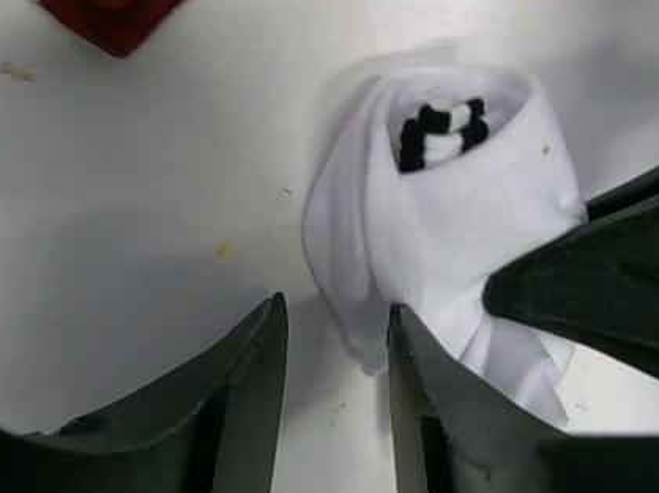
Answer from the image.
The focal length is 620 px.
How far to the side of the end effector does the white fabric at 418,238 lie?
My estimate is 0.019 metres to the right.

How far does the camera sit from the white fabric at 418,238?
It's about 0.144 metres away.

